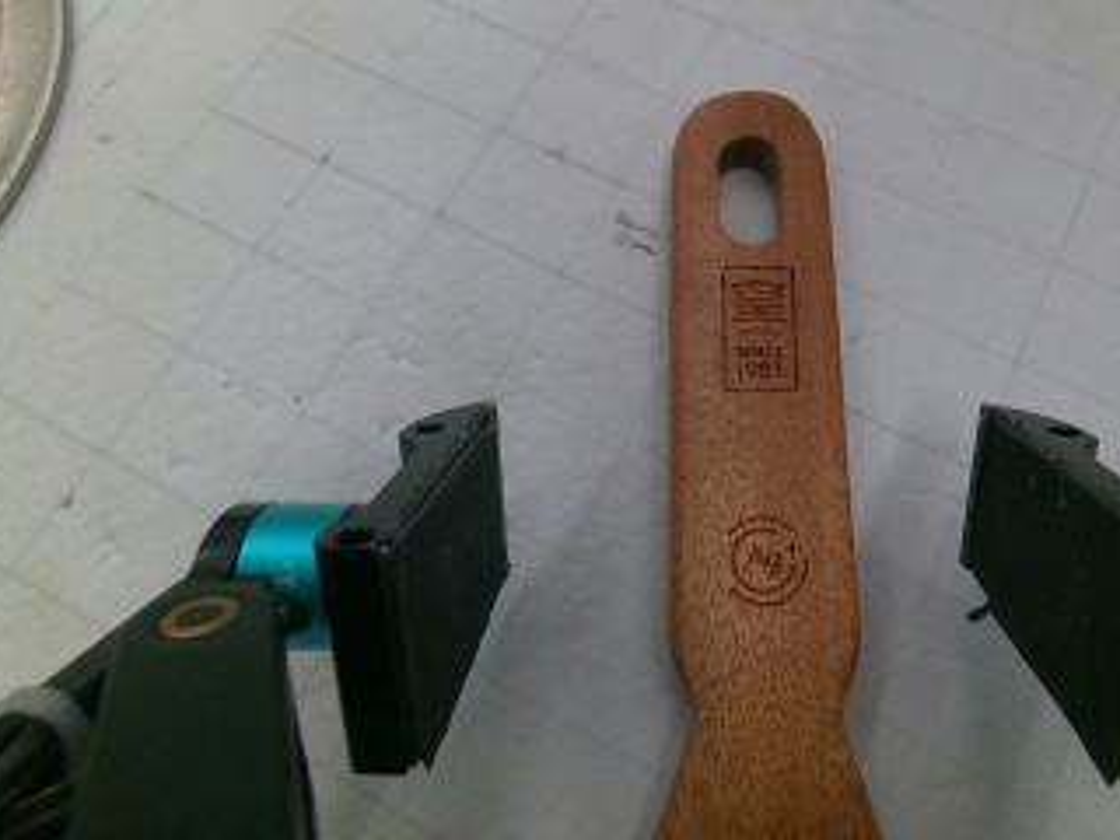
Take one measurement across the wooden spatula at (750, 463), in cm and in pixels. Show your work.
Actual size ≈ 2.4 cm
Endpoints: (673, 463), (845, 463)
Apparent size = 845 - 673 = 172 px
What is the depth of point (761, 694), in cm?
9.6
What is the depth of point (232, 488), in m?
0.113
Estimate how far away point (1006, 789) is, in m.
0.101
